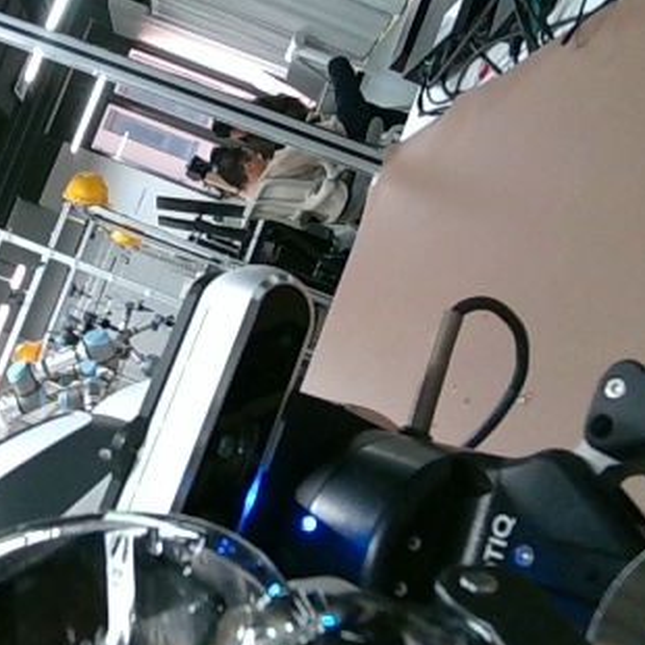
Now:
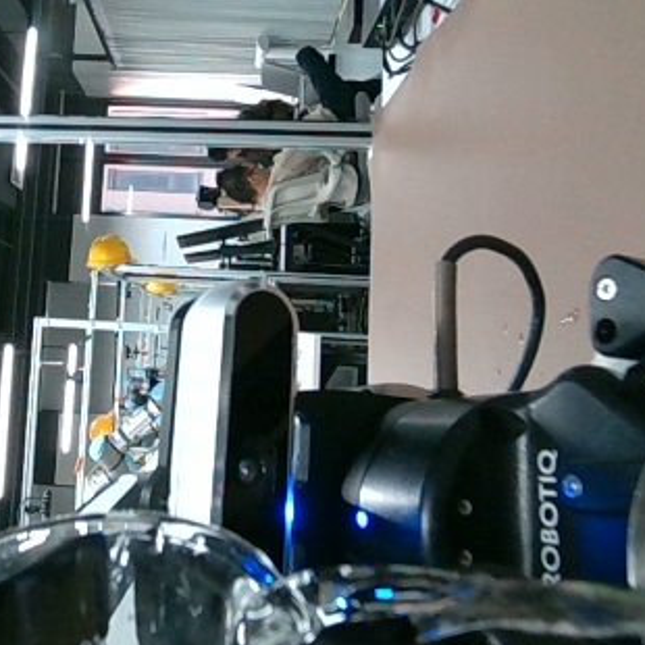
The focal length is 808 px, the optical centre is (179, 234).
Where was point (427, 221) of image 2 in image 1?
[408, 262]
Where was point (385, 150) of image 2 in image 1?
[390, 182]
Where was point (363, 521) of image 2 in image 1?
[310, 525]
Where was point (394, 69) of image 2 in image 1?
[426, 109]
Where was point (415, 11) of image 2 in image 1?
[466, 60]
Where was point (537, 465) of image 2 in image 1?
[492, 526]
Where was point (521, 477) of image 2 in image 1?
[473, 532]
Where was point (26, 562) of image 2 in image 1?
on the gripper
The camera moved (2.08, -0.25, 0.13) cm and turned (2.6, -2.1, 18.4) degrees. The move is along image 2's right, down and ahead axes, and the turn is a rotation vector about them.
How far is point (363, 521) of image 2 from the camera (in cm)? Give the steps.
Match in image 1: (310, 525)
Lens distortion: small
Corrected for the turn = (310, 525) rotated by (-2.6, 2.1, -18.4) degrees = (436, 506)
Disparity in x = 436 - 363 = 73 px
Pixels from centre = 436 - 179 = 257 px
Depth = (focal length × move right - pixels from centre × move ahead) / disparity = (808 × 2.08 - 257 × 0.13) / 73 = (1680.64 - 33.41) / 73 = 1647.23 / 73 = 22.6 cm
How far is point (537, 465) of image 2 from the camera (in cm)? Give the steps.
Match in image 1: (492, 526)
Lens distortion: small
Corrected for the turn = (492, 526) rotated by (-2.6, 2.1, -18.4) degrees = (616, 450)
Disparity in x = 616 - 537 = 79 px
Pixels from centre = 616 - 179 = 437 px
Depth = (focal length × move right - pixels from centre × move ahead) / disparity = (808 × 2.08 - 437 × 0.13) / 79 = (1680.64 - 56.81) / 79 = 1623.83 / 79 = 20.6 cm
